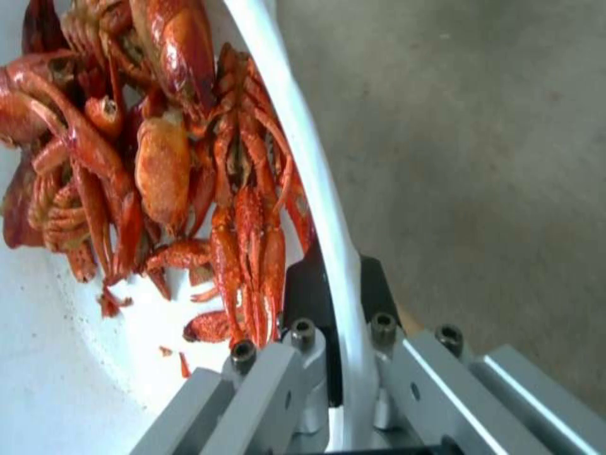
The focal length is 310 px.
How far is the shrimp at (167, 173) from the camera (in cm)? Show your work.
Physical span: about 2.2 cm
Endpoints: (135, 170), (189, 175)
Apparent span = sqrt((189 - 135)^2 + (175 - 170)^2) = 54 px
Distance = focal length * physical span / apparent span = 310 * 2.2 / 54 = 12.6 cm
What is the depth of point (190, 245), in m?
0.15
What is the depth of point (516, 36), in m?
0.72
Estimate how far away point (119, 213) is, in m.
0.15
